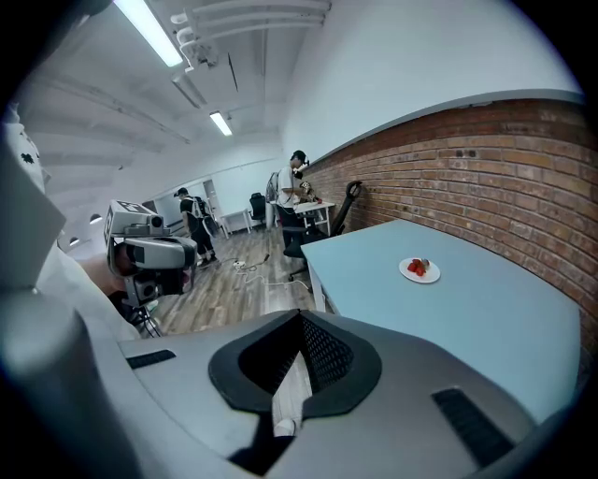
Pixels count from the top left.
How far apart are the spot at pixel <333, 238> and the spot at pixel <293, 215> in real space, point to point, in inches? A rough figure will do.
They're about 42 inches apart.
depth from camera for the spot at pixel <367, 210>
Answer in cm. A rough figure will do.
131 centimetres or so.
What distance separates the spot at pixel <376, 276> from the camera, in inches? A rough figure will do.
About 18 inches.
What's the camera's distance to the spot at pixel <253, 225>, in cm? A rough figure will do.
I'd estimate 425 centimetres.
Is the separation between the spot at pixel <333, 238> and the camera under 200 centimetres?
Yep
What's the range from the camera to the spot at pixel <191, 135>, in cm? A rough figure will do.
That's 279 centimetres.
